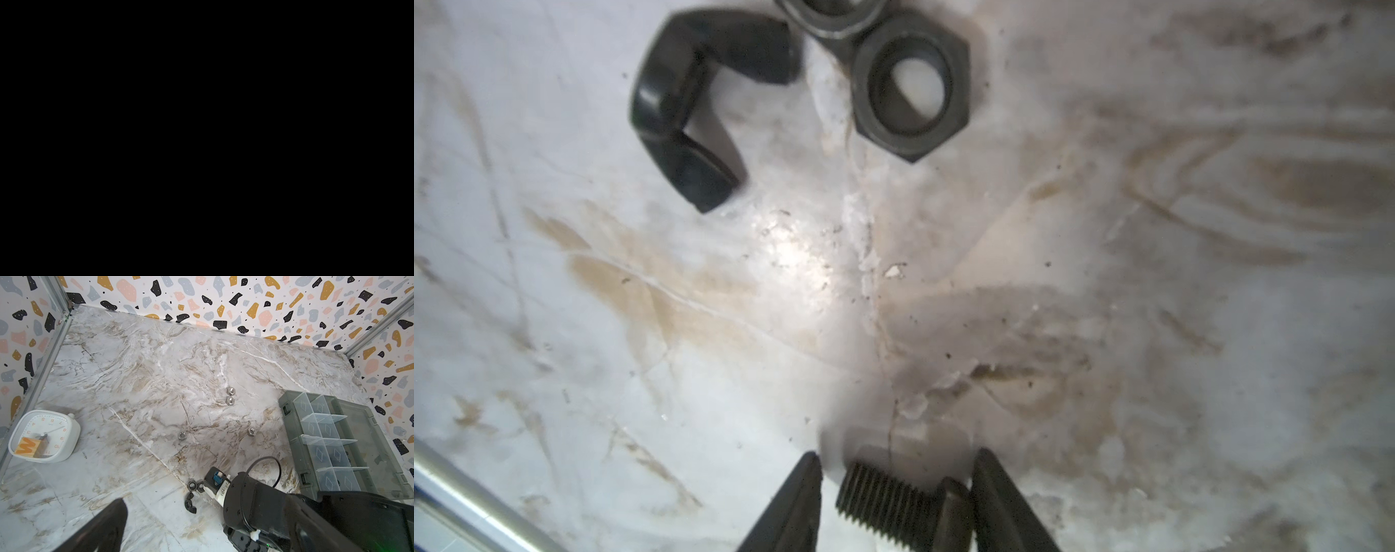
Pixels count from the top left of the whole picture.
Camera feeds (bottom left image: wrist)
(1) In the approach direction, what's the distance between the fingertips and the wooden block located at column 29, row 446? Use cm. Just the number.
Solution: 17.5
(2) In the approach direction, what's the distance between the fingertips and the white square clock located at column 43, row 437? Use cm. Just the number.
Solution: 20.5
(3) Determine the left-right offset of the wooden block located at column 29, row 446 from the fingertips. Use cm.
Solution: left: 31.2
(4) Is the white square clock located at column 43, row 437 leftward or rightward of the gripper?
Solution: left
